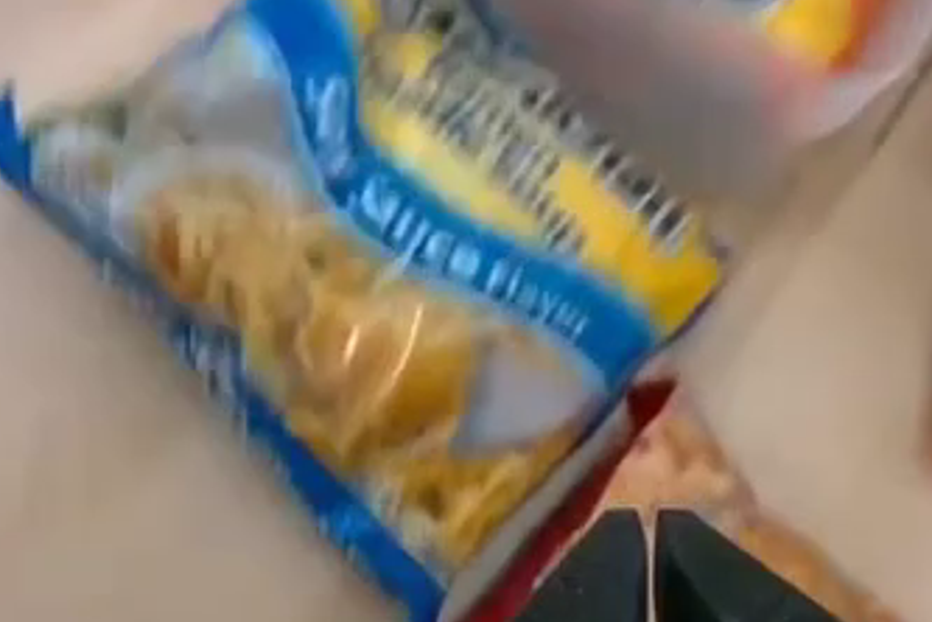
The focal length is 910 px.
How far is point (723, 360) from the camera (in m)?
0.23
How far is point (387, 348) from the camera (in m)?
0.18
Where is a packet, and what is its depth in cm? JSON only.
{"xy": [412, 264], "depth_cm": 18.3}
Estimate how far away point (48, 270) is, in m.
0.20
